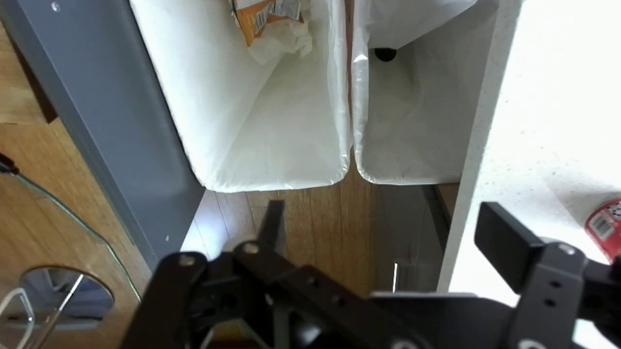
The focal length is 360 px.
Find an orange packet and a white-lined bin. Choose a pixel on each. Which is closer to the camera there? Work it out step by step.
Orange packet: pixel (252, 23), depth: about 82.9 cm
White-lined bin: pixel (279, 146), depth: about 70.5 cm
Comparison: 70.5 < 82.9
Closer: white-lined bin
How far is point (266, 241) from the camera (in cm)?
12.4
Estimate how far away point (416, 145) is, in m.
0.673
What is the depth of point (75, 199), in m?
1.622
